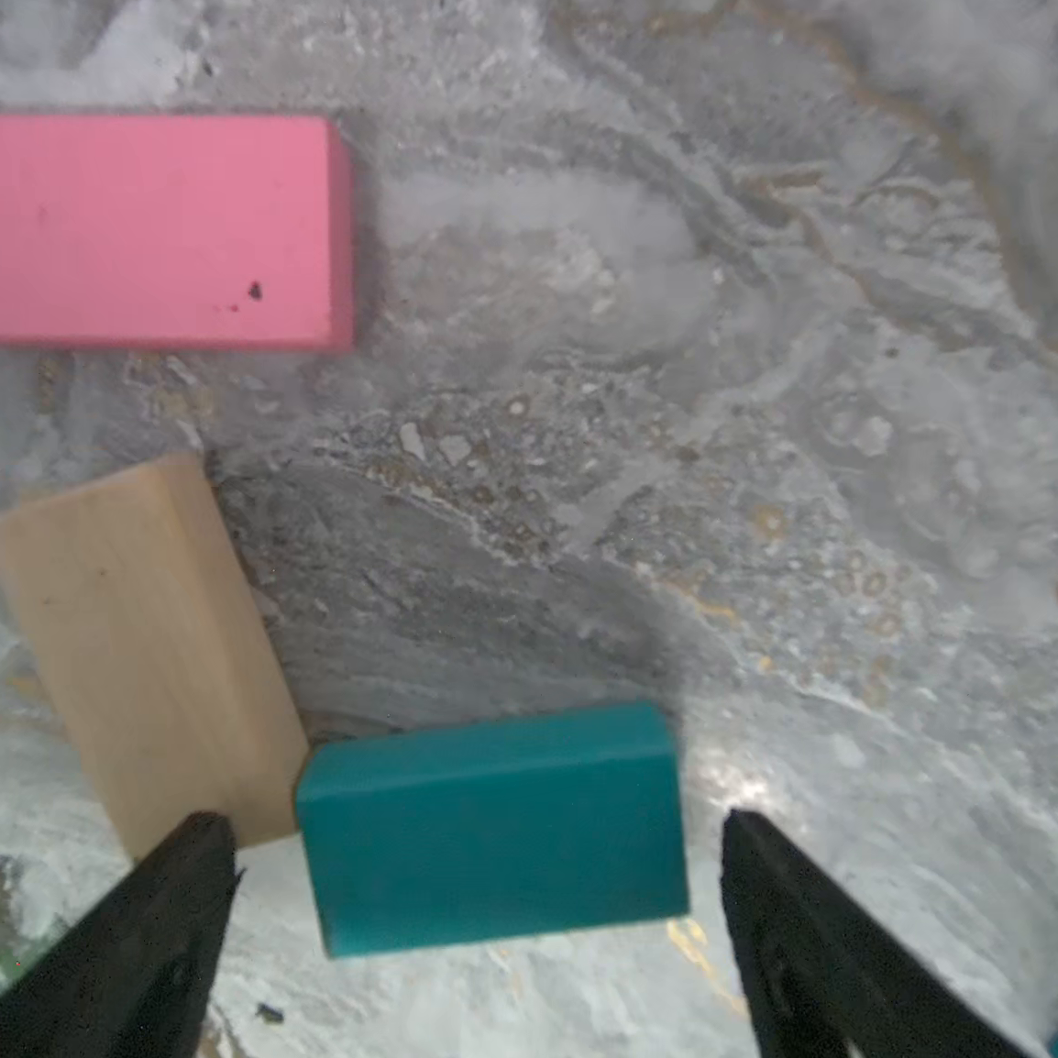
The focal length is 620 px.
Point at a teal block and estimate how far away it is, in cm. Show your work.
Pixel: (486, 831)
Edge pixels: (307, 854), (679, 806)
Apparent size = sqrt((679 - 307)^2 + (854 - 806)^2) = 375 px
True size: about 6.0 cm
Distance = focal length * true size / apparent size = 620 * 6.0 / 375 = 9.9 cm
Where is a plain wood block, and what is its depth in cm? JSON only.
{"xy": [114, 559], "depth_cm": 9.2}
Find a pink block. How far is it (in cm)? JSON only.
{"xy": [89, 230], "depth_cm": 8.7}
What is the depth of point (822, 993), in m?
0.071
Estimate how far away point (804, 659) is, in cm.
10.7
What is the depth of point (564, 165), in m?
0.096
